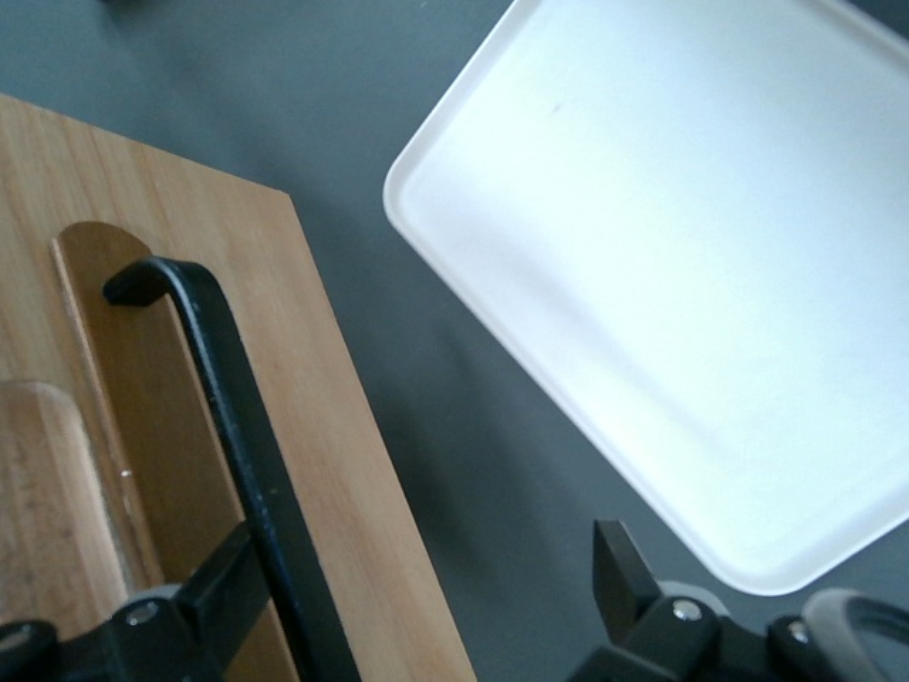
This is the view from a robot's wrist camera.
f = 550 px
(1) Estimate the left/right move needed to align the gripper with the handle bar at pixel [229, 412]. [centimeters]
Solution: left: 4.7
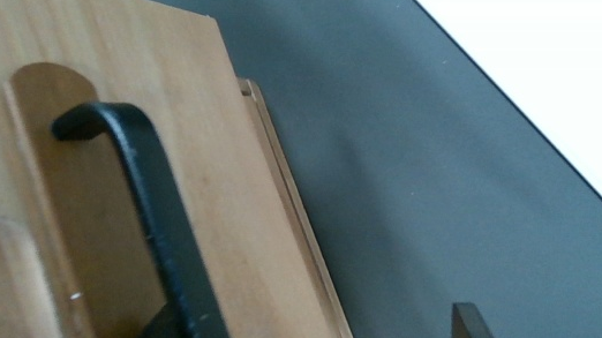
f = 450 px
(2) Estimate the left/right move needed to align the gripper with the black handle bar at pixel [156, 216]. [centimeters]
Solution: left: 4.0
